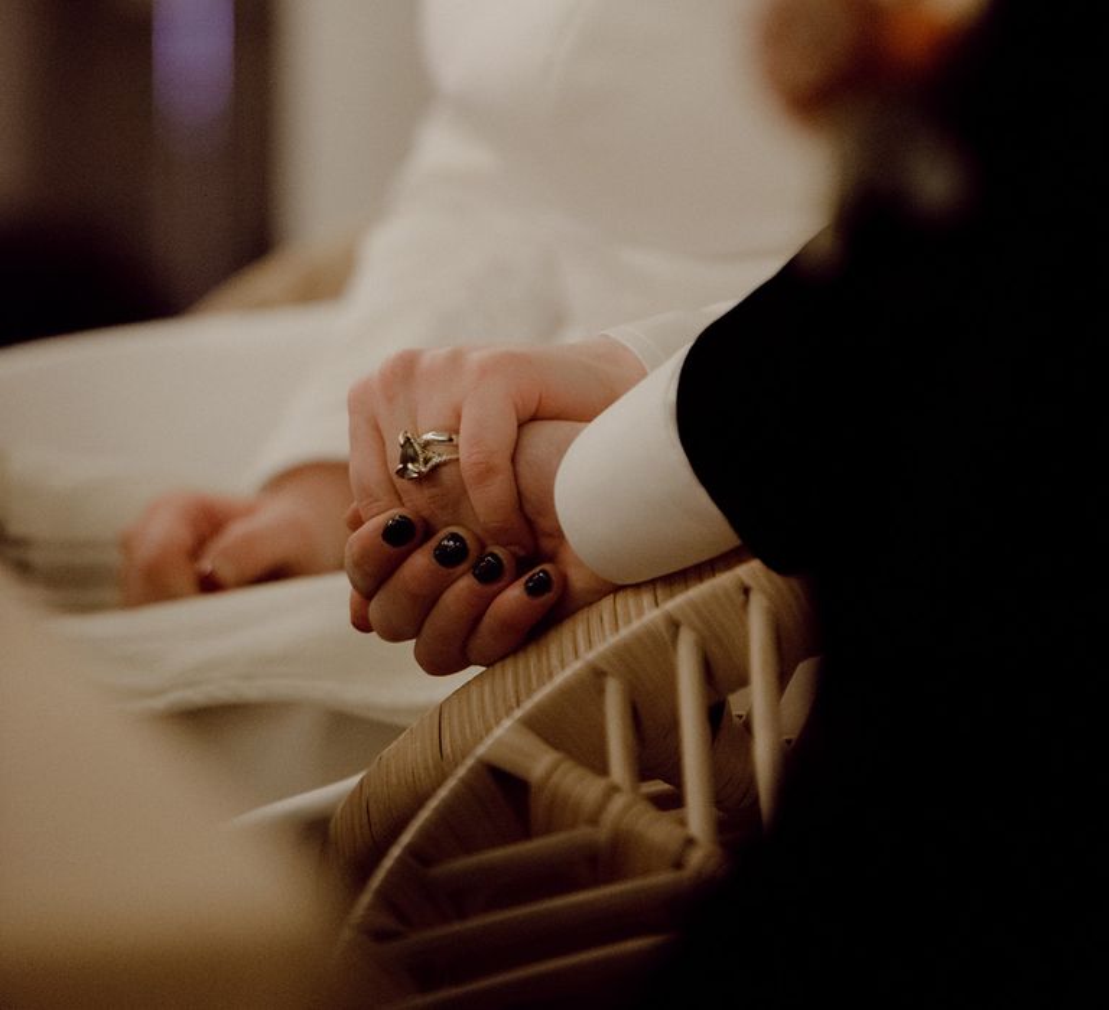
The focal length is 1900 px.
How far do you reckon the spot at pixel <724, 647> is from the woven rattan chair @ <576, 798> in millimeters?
91 mm

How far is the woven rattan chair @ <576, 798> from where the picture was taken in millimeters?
800 mm

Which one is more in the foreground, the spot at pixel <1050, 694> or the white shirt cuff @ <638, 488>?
the spot at pixel <1050, 694>

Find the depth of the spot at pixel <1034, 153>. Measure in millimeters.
637 mm

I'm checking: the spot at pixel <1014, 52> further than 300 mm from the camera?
yes

